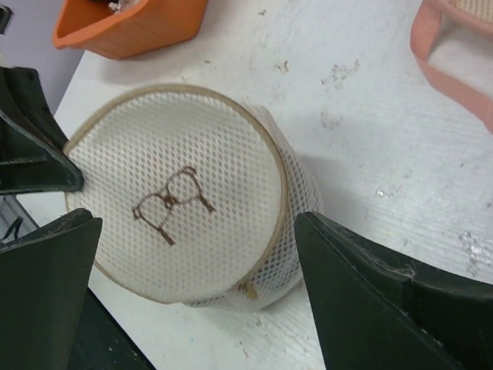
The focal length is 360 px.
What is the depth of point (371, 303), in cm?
8.6
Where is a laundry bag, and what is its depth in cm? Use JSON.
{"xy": [201, 185], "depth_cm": 25.5}
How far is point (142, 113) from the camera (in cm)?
25.6
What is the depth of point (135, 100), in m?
0.25
